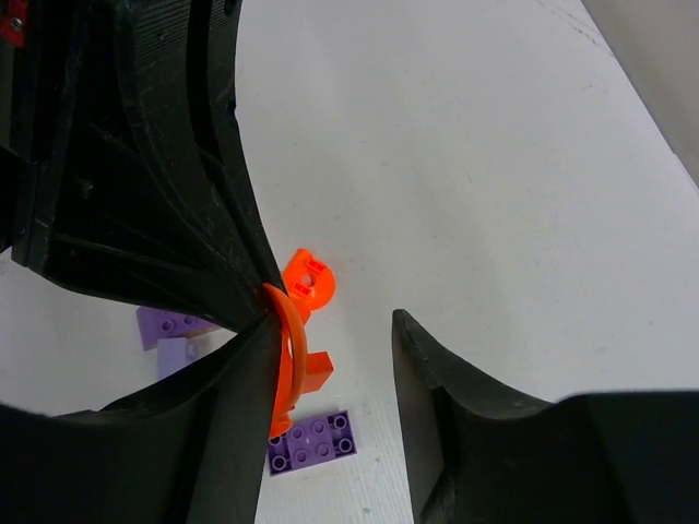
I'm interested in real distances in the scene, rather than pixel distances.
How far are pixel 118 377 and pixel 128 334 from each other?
1.27 inches

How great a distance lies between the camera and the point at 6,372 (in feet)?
1.012

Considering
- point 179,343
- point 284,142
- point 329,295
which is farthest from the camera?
point 284,142

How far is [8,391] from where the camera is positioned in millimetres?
304

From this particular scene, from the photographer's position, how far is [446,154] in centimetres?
44.7

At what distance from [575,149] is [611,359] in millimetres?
236

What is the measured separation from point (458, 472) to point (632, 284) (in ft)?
1.472

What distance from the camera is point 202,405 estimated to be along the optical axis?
0.244ft

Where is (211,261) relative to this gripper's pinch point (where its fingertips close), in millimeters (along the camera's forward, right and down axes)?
(-10, -40, -20)

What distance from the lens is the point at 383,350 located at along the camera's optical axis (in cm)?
36.0

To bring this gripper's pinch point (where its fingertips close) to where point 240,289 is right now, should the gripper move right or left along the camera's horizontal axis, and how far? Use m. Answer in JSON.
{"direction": "left", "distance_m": 0.032}

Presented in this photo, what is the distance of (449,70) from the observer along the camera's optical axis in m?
0.494

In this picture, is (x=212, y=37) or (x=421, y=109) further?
(x=421, y=109)

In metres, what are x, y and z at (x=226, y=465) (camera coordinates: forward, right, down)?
(0.086, -0.025, 0.040)

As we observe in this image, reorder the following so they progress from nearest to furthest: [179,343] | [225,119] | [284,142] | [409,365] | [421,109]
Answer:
[409,365] → [225,119] → [179,343] → [284,142] → [421,109]

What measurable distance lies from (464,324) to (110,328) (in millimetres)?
290

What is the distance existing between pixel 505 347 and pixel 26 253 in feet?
1.146

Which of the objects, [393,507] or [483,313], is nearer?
[393,507]

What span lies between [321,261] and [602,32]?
0.528 m

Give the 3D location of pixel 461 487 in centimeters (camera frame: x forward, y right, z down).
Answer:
(6.4, 1.6, 3.3)

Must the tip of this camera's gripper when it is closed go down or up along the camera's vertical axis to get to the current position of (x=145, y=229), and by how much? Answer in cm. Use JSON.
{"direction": "up", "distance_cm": 3.0}

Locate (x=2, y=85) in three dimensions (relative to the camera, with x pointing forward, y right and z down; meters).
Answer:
(0.090, -0.074, -0.038)

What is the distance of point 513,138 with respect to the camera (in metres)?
0.471

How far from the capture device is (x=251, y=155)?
40.9cm

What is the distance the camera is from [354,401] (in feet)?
1.117

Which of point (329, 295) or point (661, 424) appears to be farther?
point (329, 295)

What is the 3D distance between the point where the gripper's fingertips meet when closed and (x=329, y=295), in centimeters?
21.9
